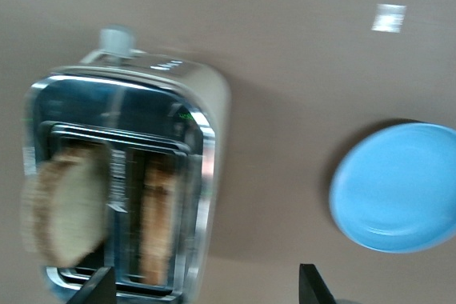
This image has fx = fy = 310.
If a hook dragged the toaster horizontally until it lined up with the picture's centre, would it move right or left?
(A) left (B) right
=> (B) right
Looking at this photo directly, which side of the picture is the toaster on, left or right?
(A) left (B) right
=> (A) left
